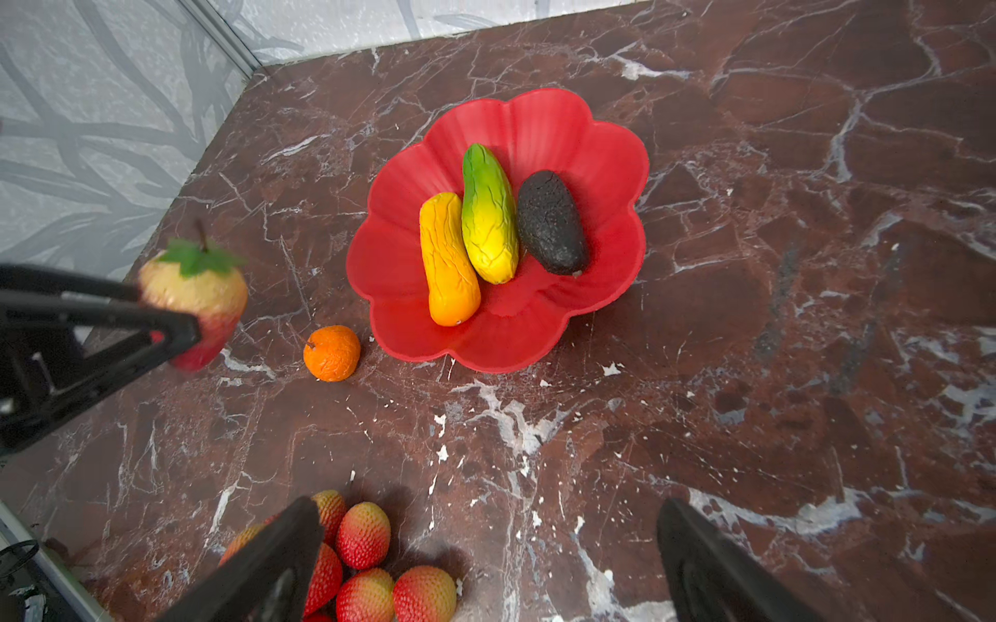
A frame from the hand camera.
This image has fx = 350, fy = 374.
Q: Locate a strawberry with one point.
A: (x=197, y=301)
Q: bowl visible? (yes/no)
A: yes
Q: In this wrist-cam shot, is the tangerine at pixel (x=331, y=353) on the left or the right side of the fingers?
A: left
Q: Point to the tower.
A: no tower in view
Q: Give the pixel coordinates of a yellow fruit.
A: (x=447, y=258)
